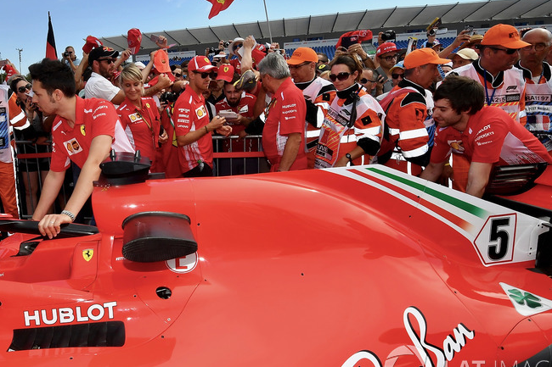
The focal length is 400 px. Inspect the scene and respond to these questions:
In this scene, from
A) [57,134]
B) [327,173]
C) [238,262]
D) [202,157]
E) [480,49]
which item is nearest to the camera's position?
[238,262]

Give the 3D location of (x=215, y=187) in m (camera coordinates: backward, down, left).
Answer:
(-2.03, 0.02, 0.31)

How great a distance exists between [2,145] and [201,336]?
447 cm

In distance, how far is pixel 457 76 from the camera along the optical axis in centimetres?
288

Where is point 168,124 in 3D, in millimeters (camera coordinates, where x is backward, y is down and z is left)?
(-5066, -768, 1390)

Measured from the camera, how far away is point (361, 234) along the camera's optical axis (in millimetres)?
2002

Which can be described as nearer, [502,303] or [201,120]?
[502,303]

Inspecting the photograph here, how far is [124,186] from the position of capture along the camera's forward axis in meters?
1.97

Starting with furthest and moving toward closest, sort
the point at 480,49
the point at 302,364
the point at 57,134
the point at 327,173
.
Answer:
the point at 480,49, the point at 57,134, the point at 327,173, the point at 302,364

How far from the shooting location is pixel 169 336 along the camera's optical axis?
1.58 m

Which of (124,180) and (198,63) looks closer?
(124,180)

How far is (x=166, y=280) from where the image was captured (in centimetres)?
173

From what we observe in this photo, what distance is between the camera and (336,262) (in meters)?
1.91

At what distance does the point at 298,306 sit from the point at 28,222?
1693mm

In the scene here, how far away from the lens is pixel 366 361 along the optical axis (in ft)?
5.41

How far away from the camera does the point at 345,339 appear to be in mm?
1669

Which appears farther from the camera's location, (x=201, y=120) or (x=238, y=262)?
(x=201, y=120)

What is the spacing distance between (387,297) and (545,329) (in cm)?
77

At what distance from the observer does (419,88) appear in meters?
3.71

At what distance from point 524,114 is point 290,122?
7.96 feet

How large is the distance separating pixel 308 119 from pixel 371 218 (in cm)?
270

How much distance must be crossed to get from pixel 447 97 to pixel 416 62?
3.12 ft

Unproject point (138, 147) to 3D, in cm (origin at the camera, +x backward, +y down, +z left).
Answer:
(-447, -42, 157)
